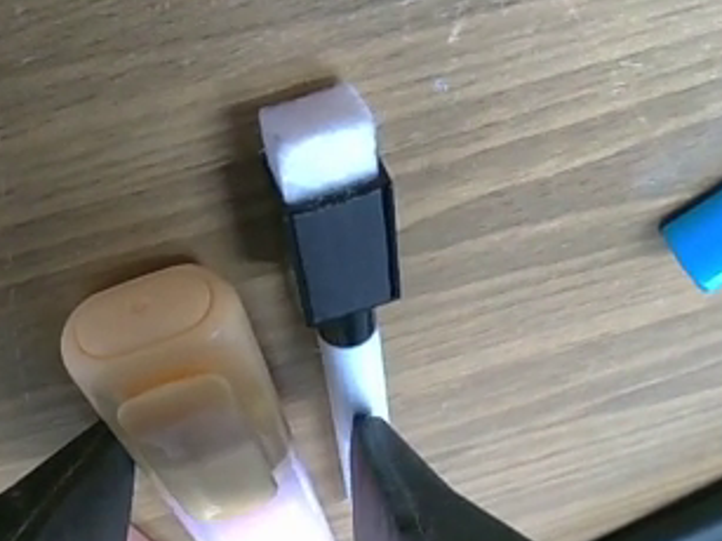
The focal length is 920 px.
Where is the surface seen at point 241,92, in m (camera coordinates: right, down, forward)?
(-0.013, -0.020, 0.102)

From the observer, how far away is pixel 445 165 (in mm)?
123

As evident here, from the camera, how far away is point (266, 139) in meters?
0.10

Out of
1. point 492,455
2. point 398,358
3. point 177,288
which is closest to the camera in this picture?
point 177,288

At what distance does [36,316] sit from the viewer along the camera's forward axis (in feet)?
0.39

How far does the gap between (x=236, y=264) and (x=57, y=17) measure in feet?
0.15

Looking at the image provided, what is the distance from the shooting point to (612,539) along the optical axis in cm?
26.5

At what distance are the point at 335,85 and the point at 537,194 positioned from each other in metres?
0.04

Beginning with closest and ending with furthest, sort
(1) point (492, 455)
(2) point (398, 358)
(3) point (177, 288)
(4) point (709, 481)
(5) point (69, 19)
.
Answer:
(5) point (69, 19)
(3) point (177, 288)
(2) point (398, 358)
(1) point (492, 455)
(4) point (709, 481)

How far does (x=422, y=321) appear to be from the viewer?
0.15 metres

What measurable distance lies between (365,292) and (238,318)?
18 mm

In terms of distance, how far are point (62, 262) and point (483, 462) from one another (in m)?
0.12

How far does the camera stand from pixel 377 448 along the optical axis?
126 mm

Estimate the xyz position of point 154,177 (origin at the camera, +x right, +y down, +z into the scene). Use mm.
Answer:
(-24, -11, 107)

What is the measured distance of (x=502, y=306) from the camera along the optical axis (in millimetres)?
154

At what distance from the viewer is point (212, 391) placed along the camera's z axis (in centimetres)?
12.1

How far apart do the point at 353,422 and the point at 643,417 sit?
9.1 centimetres

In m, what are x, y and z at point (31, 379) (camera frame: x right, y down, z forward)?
(-0.047, 0.016, 0.127)

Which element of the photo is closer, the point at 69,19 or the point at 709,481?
the point at 69,19

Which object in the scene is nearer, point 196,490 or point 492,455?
point 196,490

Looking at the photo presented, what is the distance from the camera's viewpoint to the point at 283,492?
15.3cm

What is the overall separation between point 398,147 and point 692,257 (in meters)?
0.06

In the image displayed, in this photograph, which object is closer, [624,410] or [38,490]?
[38,490]
